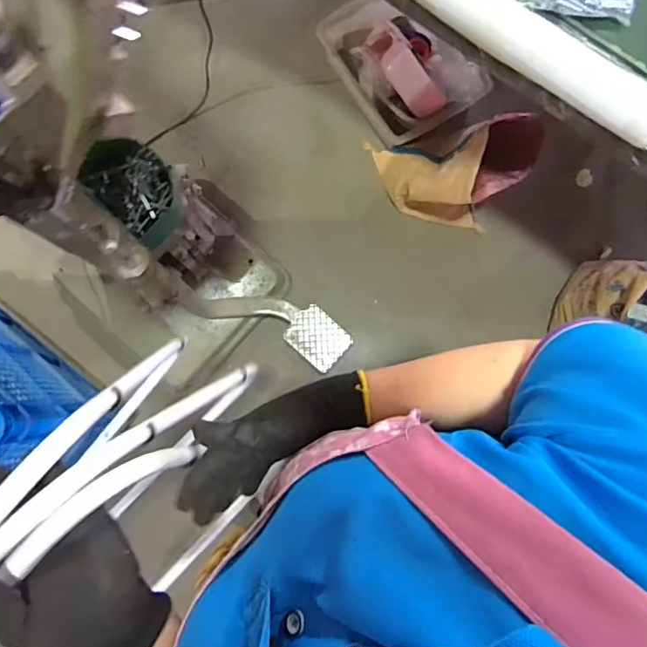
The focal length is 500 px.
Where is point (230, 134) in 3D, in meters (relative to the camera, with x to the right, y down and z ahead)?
(-0.306, -0.622, 1.641)

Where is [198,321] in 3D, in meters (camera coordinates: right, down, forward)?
(-0.343, -0.007, 1.376)

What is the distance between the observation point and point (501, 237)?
1.570 m

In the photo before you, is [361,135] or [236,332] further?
[361,135]

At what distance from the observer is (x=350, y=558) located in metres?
0.235

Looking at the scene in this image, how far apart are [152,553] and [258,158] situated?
1.197m

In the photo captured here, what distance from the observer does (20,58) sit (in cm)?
24.5

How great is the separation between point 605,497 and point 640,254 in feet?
5.392

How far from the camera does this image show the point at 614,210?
1.629 metres

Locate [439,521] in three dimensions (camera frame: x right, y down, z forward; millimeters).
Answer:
(52, 89, 230)

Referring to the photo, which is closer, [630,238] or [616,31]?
[616,31]

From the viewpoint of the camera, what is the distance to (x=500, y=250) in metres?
1.552

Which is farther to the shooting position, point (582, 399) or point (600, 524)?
point (582, 399)

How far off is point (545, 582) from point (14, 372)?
1.088m

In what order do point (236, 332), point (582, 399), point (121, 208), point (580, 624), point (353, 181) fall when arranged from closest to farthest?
point (580, 624)
point (582, 399)
point (121, 208)
point (236, 332)
point (353, 181)

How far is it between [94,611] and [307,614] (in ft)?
0.578

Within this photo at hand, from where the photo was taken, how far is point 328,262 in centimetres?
154.8

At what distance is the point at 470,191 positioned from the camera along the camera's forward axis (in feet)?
4.021

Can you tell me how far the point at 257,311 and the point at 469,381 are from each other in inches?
36.96

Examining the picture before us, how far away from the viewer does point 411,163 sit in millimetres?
1532

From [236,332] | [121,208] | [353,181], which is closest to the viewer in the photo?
[121,208]

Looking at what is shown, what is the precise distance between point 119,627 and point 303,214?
1.359 meters

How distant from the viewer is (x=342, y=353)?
4.370 feet
